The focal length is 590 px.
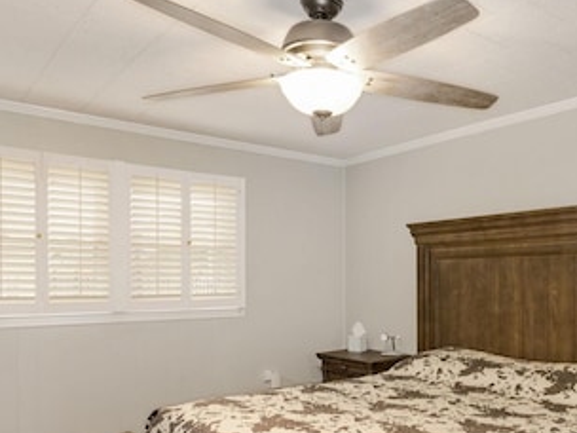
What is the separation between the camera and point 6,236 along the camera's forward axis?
402 cm

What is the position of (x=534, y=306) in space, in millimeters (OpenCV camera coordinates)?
(1589, 576, 3592)

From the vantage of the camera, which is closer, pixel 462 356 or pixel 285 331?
pixel 462 356

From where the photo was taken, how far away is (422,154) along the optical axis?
474cm

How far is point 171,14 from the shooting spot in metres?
2.04

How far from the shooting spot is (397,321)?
4.76m

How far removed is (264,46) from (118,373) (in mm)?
2959

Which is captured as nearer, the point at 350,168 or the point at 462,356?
the point at 462,356

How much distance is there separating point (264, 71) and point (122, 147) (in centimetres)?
156

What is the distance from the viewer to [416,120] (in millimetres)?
4205

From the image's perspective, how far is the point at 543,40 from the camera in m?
2.79

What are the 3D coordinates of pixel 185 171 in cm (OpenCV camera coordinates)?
(-75, -32, 472)

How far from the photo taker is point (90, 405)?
418 centimetres

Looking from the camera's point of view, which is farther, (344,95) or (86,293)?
(86,293)

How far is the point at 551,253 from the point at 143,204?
2.88m

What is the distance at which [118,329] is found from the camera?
4351mm

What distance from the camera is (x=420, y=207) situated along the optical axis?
4687mm

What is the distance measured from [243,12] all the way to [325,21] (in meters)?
0.56

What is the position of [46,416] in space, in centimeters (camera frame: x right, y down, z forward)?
(-157, 133, 403)

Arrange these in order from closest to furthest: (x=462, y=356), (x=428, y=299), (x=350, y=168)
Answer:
(x=462, y=356)
(x=428, y=299)
(x=350, y=168)

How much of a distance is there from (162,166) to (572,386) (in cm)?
324

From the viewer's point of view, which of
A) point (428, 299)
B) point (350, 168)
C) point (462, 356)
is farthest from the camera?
point (350, 168)

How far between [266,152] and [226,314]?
1382 mm
